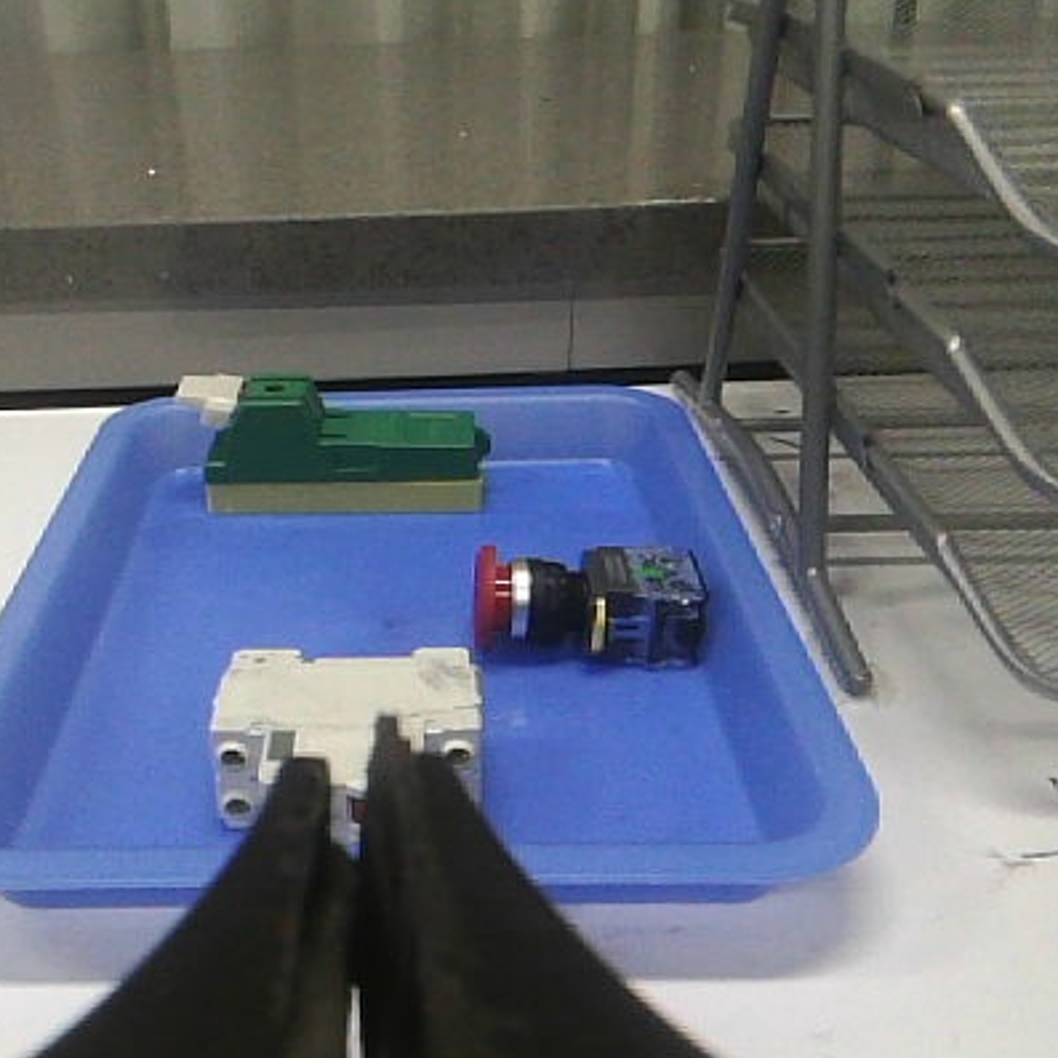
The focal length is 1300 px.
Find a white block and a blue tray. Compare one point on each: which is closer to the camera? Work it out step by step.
White block: at (342, 728), depth ≈ 36.6 cm
Blue tray: at (46, 638), depth ≈ 44.3 cm
Compare the depths: 36.6 < 44.3
Closer to the camera: white block
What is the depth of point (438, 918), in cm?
8.8
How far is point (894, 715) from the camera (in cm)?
42.3
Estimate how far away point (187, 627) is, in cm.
48.2
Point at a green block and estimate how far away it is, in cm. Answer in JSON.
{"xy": [331, 457], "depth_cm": 54.8}
